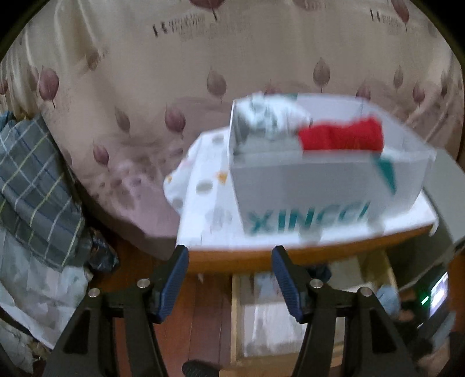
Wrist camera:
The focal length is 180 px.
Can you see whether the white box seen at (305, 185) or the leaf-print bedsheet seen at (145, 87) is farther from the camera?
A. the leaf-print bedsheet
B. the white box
A
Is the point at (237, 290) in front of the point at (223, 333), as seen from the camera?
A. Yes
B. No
A
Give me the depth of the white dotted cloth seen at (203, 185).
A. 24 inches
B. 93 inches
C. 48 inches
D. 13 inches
D
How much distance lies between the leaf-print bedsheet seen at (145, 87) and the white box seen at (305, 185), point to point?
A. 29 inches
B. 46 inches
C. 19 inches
C
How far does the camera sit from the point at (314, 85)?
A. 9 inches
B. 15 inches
B
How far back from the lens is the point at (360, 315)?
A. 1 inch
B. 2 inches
B
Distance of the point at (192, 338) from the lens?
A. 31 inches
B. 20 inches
B
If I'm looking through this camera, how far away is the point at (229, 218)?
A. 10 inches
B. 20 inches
A
